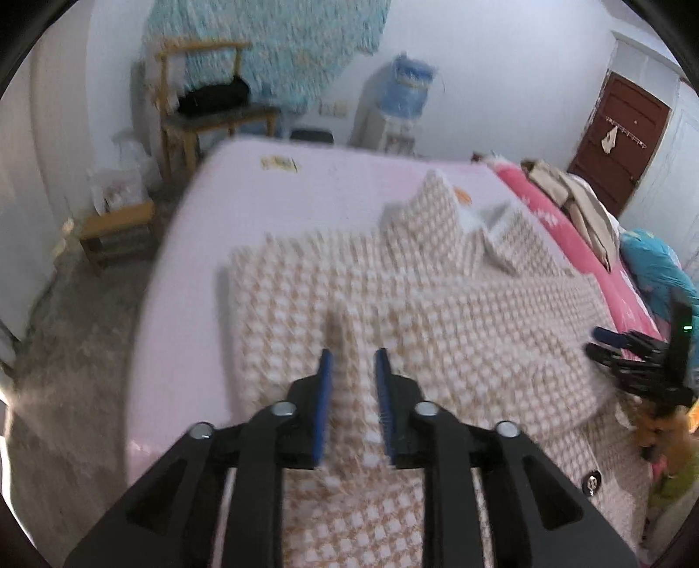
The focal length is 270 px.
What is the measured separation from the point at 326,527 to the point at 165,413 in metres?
0.115

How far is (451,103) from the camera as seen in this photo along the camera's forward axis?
1284 millimetres

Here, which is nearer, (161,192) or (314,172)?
(314,172)

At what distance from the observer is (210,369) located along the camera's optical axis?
153 millimetres

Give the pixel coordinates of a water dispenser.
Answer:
(401, 101)

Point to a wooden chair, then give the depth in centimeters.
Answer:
(191, 124), 62.7 centimeters

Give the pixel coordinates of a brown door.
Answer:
(620,135)

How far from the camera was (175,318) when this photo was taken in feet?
0.551

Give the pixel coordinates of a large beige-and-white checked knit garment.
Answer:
[393, 297]

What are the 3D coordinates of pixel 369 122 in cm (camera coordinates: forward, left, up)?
(138.4, -11.0, 105.2)

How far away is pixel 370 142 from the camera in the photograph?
1431mm

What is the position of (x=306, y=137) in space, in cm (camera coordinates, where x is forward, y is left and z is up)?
(120.3, 23.2, 81.8)

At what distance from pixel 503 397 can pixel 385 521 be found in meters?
0.102

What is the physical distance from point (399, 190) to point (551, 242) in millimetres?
289

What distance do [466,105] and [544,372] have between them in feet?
5.998

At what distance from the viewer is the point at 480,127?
1.447 metres

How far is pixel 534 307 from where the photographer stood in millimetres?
210

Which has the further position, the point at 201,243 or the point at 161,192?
the point at 161,192

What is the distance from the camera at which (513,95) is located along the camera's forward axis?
4.136ft

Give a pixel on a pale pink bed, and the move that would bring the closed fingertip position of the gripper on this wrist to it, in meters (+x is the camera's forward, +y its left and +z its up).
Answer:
[243, 187], offset (0.156, 0.129, 0.166)

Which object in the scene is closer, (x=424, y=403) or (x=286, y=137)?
(x=424, y=403)

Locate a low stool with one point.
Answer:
[117,231]

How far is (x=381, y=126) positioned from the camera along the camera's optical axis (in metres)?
1.296
